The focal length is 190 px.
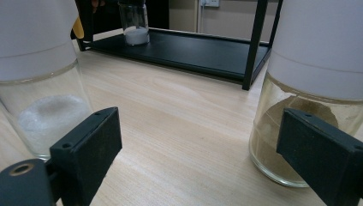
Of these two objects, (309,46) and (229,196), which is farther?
(229,196)

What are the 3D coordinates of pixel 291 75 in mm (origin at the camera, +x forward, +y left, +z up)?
(104, -62, 16)

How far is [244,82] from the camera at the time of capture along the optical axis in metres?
0.266

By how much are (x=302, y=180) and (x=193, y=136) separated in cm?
9.6

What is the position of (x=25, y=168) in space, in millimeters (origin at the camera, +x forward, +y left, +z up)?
(56, 47, -20)

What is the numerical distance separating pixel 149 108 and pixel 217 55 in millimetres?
205

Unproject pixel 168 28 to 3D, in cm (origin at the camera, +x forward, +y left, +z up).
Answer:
(152.4, 10.7, 61.5)

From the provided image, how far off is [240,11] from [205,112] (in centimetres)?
158.8

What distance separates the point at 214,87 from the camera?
0.919 ft

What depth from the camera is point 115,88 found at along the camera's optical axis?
10.94 inches

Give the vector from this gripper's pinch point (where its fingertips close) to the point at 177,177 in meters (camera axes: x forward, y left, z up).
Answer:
(0.037, 0.012, -0.054)

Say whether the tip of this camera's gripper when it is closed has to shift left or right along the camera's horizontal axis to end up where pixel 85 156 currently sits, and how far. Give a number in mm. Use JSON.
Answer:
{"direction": "left", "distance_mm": 42}

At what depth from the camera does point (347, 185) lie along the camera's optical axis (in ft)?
0.202

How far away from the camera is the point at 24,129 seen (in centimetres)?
13.9

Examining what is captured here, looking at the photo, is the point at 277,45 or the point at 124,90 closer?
the point at 277,45

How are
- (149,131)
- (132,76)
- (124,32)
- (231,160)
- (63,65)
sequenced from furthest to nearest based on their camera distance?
(124,32), (132,76), (149,131), (231,160), (63,65)

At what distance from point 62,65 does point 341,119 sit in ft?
0.583

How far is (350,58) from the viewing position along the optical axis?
8.6 cm

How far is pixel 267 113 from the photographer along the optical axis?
0.129 m

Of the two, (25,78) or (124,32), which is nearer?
(25,78)

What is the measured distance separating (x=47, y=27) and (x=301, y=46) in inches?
5.89

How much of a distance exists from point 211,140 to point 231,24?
1.662 m

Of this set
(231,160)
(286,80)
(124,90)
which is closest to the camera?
(286,80)

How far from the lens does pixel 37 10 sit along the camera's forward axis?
11.0 centimetres

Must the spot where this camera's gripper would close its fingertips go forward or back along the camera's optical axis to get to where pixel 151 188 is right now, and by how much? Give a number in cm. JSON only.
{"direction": "forward", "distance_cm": 3.0}

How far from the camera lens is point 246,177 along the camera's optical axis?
14.9cm

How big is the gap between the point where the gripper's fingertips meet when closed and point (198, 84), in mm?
180
